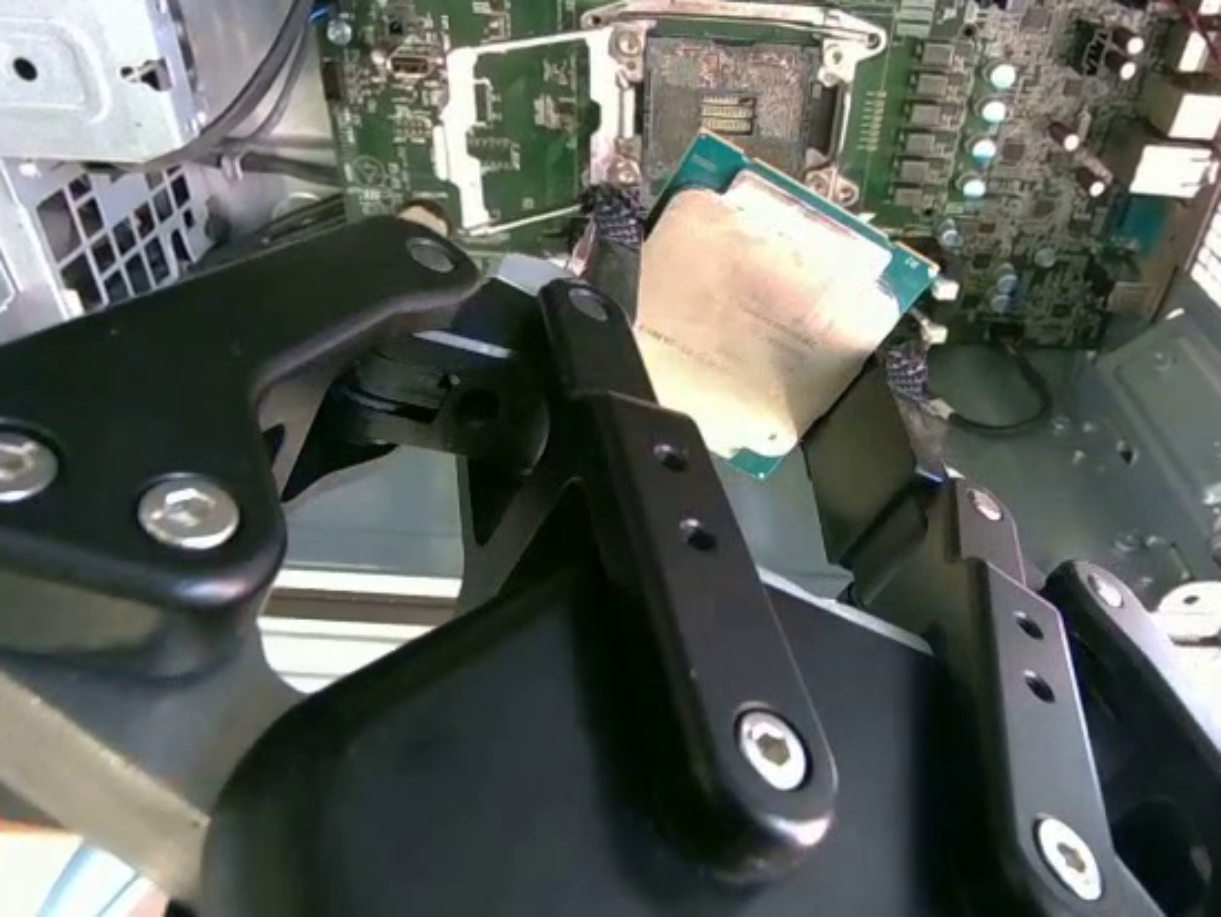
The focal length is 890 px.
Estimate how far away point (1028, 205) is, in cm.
33.0
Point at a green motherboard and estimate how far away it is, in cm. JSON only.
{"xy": [897, 27], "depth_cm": 29.4}
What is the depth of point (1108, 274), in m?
0.33
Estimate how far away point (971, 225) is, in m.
0.34
